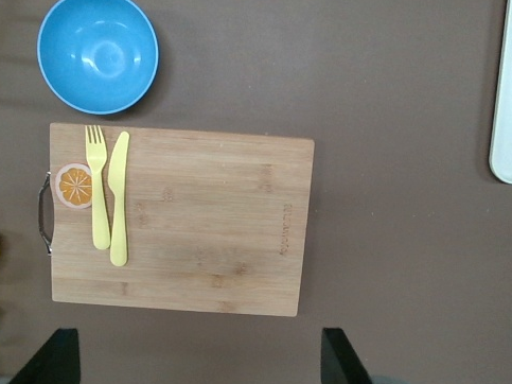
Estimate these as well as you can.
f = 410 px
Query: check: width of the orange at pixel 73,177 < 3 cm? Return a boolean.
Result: False
